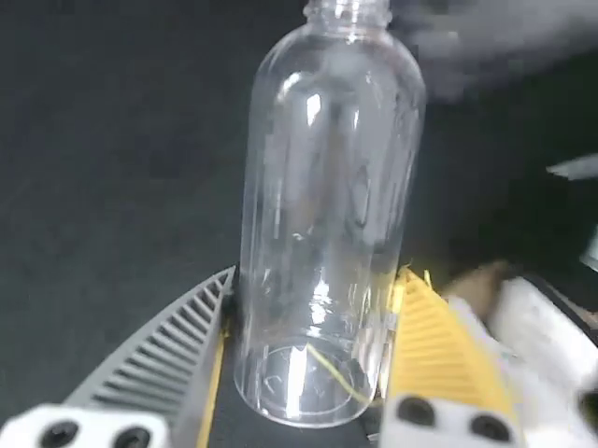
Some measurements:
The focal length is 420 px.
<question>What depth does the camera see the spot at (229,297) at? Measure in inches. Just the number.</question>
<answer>4.5</answer>
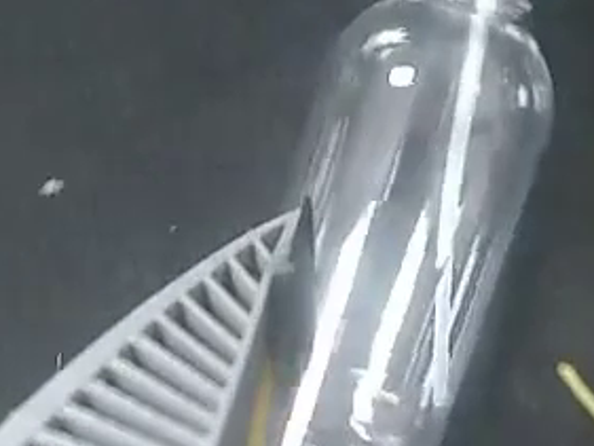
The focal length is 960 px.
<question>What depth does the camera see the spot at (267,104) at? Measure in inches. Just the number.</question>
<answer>8.4</answer>
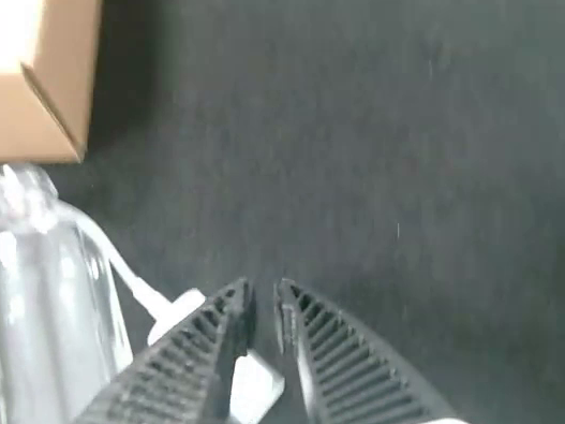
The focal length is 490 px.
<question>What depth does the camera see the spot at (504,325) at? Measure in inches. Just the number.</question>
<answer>6.6</answer>
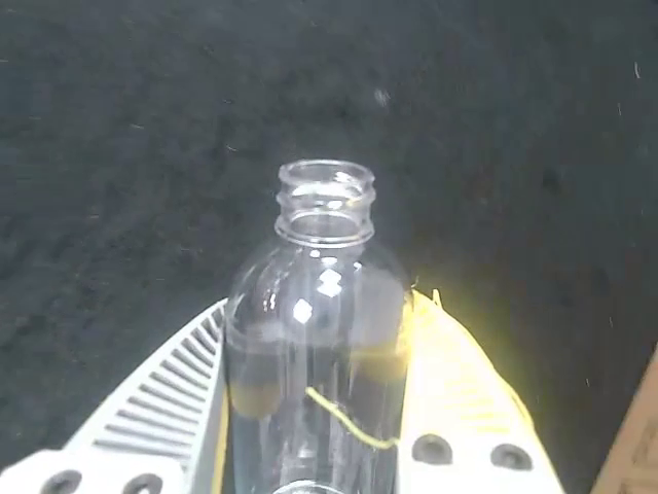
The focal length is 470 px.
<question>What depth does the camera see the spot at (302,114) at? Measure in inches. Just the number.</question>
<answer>9.7</answer>
